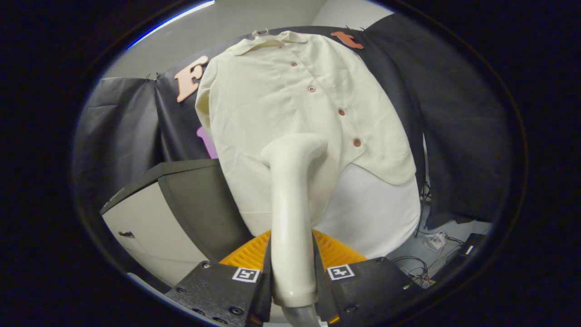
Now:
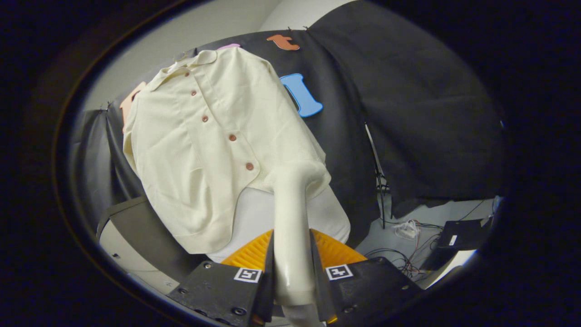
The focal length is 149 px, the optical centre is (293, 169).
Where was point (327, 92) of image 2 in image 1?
[392, 94]
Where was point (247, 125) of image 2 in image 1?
[352, 104]
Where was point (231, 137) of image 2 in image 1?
[340, 111]
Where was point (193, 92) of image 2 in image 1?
[293, 64]
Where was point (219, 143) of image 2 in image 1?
[330, 114]
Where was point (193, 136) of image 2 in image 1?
[298, 102]
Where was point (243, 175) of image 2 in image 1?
[350, 150]
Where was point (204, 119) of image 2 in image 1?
[310, 89]
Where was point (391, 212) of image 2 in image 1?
[425, 223]
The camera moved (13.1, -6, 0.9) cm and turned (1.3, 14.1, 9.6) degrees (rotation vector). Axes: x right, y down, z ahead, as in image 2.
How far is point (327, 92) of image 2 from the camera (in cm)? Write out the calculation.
Same point in image 1: (392, 94)
Lens distortion: too large to triangulate
Estimated depth ≈ 71.7 cm
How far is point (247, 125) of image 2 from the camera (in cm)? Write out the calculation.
Same point in image 1: (352, 104)
Lens distortion: too large to triangulate
Estimated depth ≈ 29.1 cm
